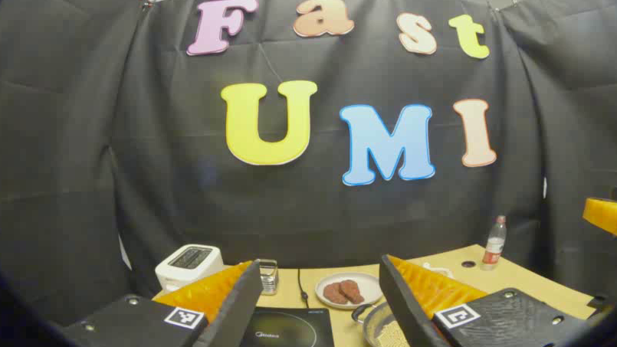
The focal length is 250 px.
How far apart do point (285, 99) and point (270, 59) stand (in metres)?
0.201

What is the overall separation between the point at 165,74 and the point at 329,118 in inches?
28.74

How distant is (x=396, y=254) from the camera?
90.9 centimetres

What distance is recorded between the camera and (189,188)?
87.7cm

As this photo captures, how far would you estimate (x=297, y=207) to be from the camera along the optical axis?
2.919 ft

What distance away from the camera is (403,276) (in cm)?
12.0

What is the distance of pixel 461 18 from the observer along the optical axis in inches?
31.84

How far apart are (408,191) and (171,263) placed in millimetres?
857

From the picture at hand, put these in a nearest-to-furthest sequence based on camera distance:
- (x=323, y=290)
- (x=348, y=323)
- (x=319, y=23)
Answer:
(x=348, y=323)
(x=323, y=290)
(x=319, y=23)

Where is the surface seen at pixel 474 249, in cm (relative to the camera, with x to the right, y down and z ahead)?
(68.9, 39.5, 82.3)

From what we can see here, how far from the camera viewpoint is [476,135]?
34.15 inches

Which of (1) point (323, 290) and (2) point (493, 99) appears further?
(2) point (493, 99)

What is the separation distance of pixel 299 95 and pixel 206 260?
27.35 inches

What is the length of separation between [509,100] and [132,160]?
176.4cm

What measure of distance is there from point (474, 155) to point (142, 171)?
1409mm

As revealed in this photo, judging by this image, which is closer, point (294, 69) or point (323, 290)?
point (323, 290)

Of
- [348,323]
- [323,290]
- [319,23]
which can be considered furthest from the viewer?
[319,23]

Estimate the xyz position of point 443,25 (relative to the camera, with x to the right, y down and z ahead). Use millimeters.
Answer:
(636, -767, 821)

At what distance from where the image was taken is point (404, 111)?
860mm

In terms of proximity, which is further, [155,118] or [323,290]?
[155,118]

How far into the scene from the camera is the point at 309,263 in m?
0.911

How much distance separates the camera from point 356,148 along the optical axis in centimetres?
87.3

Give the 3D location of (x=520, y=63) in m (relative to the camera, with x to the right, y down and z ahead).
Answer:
(1.138, -0.613, 0.806)
